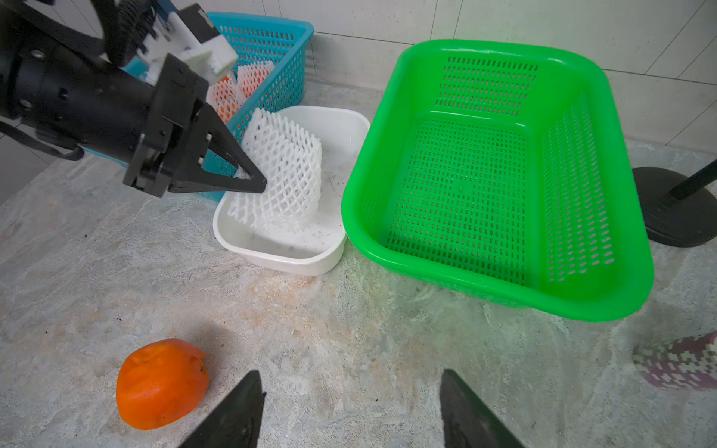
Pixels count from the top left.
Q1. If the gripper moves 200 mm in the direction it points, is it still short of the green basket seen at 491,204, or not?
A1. yep

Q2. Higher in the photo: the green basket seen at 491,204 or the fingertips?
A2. the green basket seen at 491,204

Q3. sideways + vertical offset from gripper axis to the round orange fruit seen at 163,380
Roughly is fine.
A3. left: 165 mm, down: 117 mm

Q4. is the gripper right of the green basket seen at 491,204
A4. nope

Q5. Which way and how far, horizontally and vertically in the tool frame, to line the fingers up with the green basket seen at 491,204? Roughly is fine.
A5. right: 199 mm, down: 31 mm

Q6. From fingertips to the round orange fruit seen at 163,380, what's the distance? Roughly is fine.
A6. 219 mm

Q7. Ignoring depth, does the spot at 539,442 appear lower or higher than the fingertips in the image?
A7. lower

